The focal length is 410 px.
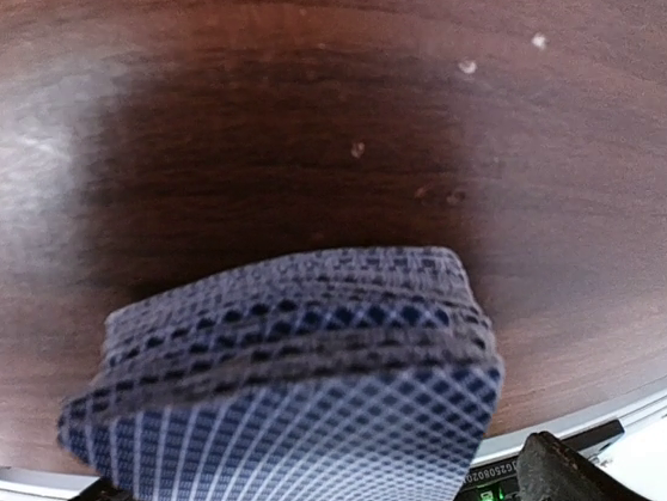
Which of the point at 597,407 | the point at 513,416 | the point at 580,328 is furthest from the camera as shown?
the point at 597,407

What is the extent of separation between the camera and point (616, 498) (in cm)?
5.5

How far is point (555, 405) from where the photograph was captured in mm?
145

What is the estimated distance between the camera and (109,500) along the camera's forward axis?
0.203ft

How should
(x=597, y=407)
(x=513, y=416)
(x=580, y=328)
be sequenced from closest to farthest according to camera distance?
1. (x=580, y=328)
2. (x=513, y=416)
3. (x=597, y=407)

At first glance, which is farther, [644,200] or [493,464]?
[493,464]

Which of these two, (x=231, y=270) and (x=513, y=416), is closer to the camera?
(x=231, y=270)

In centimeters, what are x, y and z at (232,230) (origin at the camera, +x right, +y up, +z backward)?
(-1.6, 0.3, -6.2)

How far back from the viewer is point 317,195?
0.060 m

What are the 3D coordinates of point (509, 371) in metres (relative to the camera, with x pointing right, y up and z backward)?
(0.053, -0.037, -0.111)

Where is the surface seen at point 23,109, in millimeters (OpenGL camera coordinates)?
(-42, 19, -42)

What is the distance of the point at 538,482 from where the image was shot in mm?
81

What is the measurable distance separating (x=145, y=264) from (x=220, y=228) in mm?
15

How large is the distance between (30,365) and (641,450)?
41.5 centimetres

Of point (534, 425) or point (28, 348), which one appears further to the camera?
point (534, 425)

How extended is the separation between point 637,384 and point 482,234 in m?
0.179

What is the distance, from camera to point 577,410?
0.160 m

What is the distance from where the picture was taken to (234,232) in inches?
2.45

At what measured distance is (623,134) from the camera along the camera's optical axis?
0.061 m

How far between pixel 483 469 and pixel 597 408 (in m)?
0.068

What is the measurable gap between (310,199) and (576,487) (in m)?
0.079

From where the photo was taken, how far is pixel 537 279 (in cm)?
8.4

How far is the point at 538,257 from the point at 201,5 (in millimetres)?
77
